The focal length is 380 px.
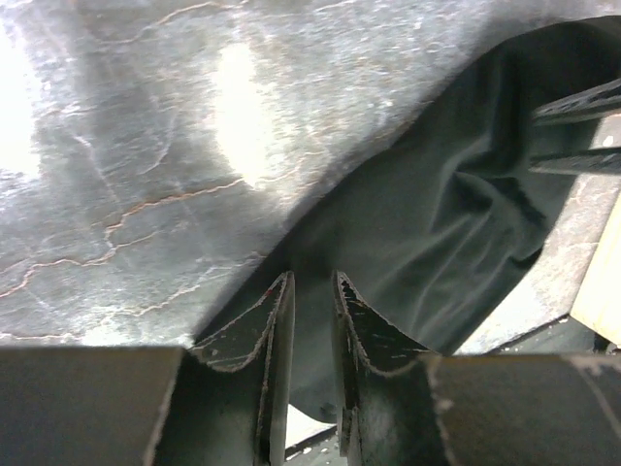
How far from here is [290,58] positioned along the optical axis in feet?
0.384

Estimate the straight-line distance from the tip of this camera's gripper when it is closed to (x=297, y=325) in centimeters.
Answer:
2.6

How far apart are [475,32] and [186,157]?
0.119m

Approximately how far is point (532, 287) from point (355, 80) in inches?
8.41

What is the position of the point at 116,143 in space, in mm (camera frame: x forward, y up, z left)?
(105, 25, 55)

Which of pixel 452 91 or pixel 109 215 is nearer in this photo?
pixel 109 215

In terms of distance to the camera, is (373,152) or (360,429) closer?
(360,429)

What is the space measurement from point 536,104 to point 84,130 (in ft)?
0.548

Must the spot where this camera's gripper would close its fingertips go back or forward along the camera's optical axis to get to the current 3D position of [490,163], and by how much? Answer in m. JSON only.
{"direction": "forward", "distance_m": 0.020}

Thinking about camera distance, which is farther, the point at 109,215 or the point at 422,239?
the point at 422,239

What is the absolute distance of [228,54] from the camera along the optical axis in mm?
108

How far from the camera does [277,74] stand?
11.7cm

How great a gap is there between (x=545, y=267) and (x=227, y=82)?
0.248 m

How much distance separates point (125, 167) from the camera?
0.108 m

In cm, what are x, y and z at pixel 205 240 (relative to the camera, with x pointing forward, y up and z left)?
(13.0, -0.2, 3.8)

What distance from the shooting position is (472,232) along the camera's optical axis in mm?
187

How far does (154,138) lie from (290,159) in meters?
0.044

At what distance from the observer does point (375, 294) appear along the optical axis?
0.586 ft

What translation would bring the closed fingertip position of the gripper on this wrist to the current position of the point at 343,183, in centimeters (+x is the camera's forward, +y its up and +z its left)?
(-0.3, 3.8, -1.2)

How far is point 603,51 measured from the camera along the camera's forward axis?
0.521 ft

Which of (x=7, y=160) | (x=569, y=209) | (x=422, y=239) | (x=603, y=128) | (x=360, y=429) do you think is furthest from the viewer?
(x=569, y=209)

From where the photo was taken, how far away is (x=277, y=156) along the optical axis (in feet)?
0.424

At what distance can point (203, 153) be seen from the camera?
117 mm

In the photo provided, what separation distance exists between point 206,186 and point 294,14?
59 mm

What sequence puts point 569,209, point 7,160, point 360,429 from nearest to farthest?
point 360,429 → point 7,160 → point 569,209

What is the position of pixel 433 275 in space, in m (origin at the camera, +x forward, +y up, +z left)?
(0.187, -0.020, -0.058)

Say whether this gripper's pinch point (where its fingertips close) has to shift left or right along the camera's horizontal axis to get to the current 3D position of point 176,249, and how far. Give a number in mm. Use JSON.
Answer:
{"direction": "left", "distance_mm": 45}
